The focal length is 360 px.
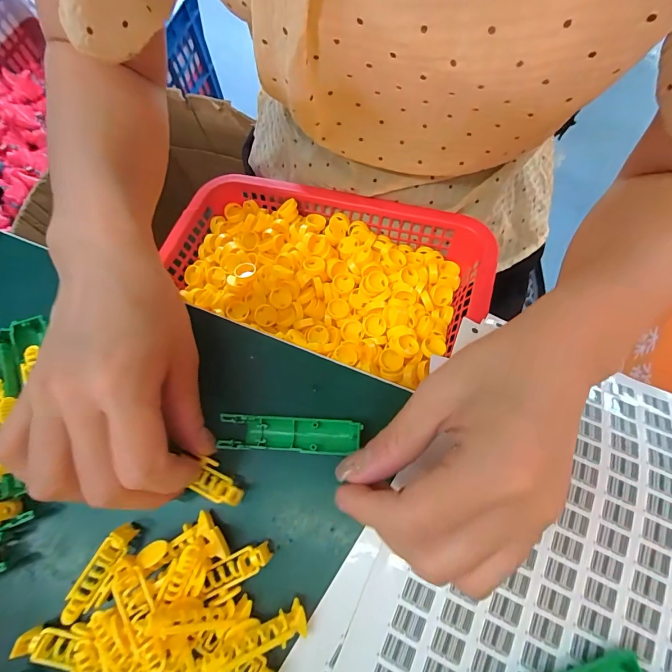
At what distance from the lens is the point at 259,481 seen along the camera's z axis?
199 mm

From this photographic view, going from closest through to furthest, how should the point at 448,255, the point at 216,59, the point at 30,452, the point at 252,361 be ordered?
the point at 30,452
the point at 252,361
the point at 448,255
the point at 216,59

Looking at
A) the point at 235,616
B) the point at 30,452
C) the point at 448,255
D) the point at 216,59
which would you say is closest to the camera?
the point at 30,452

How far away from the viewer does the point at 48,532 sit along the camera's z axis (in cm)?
19.6

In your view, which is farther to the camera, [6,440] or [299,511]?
[299,511]

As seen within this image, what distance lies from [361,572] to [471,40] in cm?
26.7

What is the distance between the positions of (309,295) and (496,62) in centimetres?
20.5

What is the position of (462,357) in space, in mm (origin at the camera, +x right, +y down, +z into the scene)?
(56, 10, 159)

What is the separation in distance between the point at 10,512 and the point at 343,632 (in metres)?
0.183

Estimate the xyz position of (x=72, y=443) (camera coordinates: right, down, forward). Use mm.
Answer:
(-110, 45, 149)

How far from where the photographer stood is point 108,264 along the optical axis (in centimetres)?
17.3

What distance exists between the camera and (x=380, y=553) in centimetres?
18.6

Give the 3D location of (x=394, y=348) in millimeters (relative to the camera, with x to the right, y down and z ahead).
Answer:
(47, 10, 290)

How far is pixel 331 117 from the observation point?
0.846 ft

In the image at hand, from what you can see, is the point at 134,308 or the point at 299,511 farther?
the point at 299,511

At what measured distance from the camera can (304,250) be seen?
324mm

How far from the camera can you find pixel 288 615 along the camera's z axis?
0.172 metres

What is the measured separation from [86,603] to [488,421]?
213mm

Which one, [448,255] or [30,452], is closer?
[30,452]

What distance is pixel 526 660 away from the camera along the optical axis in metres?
0.169

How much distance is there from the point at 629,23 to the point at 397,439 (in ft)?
0.666

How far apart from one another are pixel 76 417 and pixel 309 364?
12.1 cm

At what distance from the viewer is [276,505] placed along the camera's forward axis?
0.196m
